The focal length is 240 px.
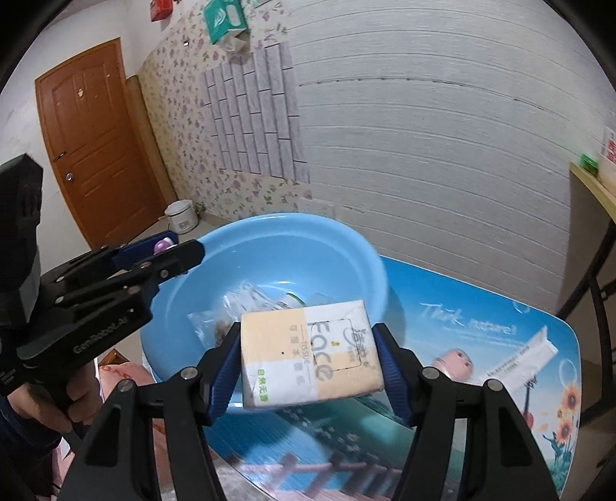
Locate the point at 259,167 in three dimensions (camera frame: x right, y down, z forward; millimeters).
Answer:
(-239, -463, 1040)

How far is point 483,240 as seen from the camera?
23.46 inches

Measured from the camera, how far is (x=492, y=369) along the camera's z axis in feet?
0.630

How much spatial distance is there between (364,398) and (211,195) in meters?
1.619

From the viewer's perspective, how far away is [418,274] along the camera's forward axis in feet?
1.087

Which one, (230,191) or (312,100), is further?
(230,191)

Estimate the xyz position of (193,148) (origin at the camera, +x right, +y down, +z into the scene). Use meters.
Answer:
(-0.763, -0.765, 1.284)

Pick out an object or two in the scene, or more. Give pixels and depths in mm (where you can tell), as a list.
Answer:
- pink earbud case (454,360): 193 mm
- printed blue table (462,332): 245 mm
- long white sachet (523,358)

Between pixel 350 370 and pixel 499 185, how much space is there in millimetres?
688

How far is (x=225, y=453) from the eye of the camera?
0.552 feet

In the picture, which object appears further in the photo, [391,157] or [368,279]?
[391,157]

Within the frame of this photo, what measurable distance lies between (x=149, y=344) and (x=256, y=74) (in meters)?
0.981

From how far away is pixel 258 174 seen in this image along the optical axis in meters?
1.081

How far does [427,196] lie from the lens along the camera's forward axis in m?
0.650

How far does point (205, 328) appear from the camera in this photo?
26.2 cm

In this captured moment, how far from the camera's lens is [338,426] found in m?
0.187

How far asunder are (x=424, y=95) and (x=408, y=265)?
0.493 meters

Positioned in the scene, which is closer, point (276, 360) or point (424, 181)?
point (276, 360)
